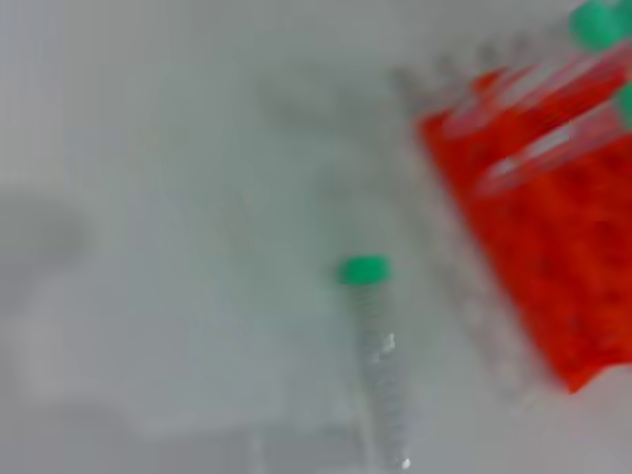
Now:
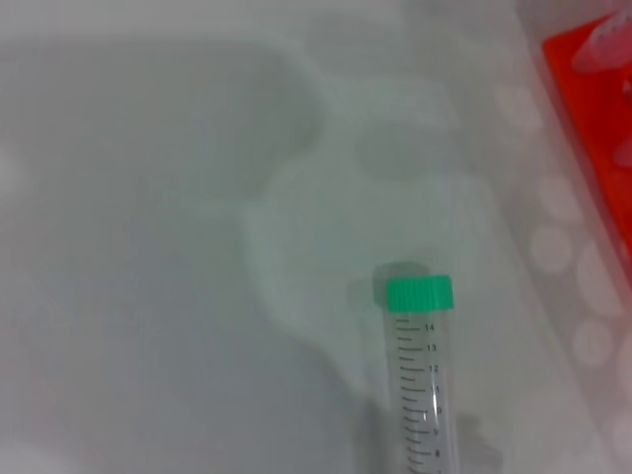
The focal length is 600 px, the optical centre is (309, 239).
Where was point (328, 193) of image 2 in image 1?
[276, 224]
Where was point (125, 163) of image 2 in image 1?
[143, 199]
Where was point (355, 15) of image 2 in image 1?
[285, 114]
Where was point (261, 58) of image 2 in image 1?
[228, 137]
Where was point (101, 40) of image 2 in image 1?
[125, 119]
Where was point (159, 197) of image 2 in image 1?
[166, 223]
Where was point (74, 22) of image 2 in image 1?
[107, 106]
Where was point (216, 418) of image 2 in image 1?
[212, 377]
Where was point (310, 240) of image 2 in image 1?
[267, 255]
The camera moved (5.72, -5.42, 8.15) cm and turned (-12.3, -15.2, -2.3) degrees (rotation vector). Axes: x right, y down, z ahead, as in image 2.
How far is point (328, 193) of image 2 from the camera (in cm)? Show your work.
Match in image 1: (276, 224)
Lens distortion: small
With the camera's turn undone = (276, 224) rotated by (12.3, 15.2, 2.3) degrees = (443, 92)
Parallax in x = 443 - 328 = 115 px
Pixels from centre = 443 - 309 = 134 px
Depth = (focal length * move right - pixels from centre * move ahead) / parallax = (600 * 5.72 - 134 * 8.15) / 115 = (3432 - 1092.1) / 115 = 2339.9 / 115 = 20.3 cm
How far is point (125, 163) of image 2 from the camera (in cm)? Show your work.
Match in image 1: (143, 199)
Lens distortion: small
With the camera's turn undone = (143, 199) rotated by (12.3, 15.2, 2.3) degrees = (308, 65)
Parallax in x = 308 - 125 = 183 px
Pixels from centre = 308 - 309 = -1 px
Depth = (focal length * move right - pixels from centre * move ahead) / parallax = (600 * 5.72 - (-1) * 8.15) / 183 = (3432 - (-8.15)) / 183 = 3440.15 / 183 = 18.8 cm
